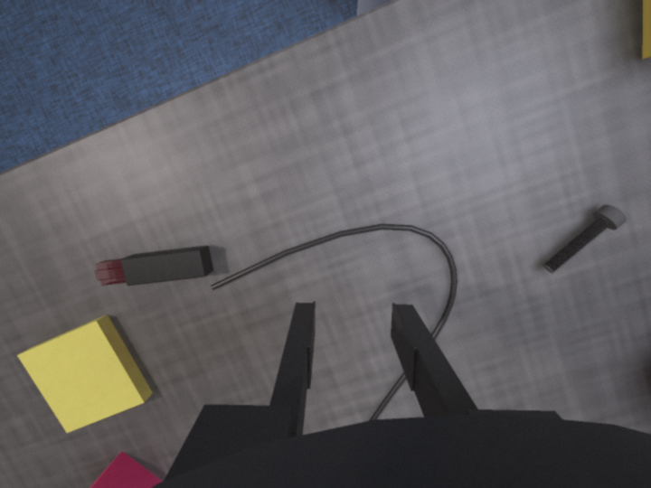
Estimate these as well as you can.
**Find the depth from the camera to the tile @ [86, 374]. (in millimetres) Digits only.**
189

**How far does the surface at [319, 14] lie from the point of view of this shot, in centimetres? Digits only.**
71.0

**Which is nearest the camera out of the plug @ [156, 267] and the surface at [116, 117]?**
plug @ [156, 267]

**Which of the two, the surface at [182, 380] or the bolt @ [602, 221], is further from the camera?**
surface at [182, 380]

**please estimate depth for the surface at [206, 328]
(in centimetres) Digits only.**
18.9

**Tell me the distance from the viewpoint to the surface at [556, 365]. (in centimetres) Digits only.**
18.2

